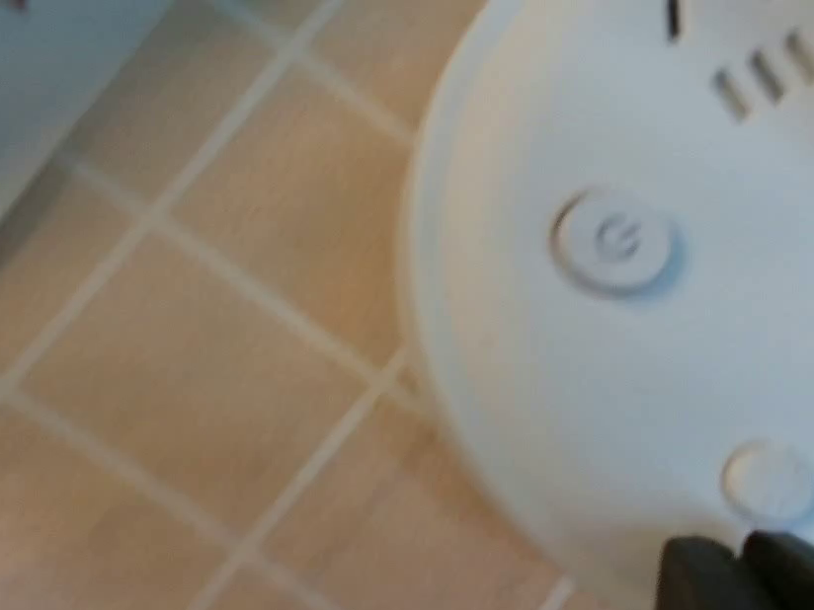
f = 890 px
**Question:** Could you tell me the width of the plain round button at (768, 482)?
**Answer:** It measures about 1.4 cm.

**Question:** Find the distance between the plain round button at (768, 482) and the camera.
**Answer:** Its depth is about 12.7 cm.

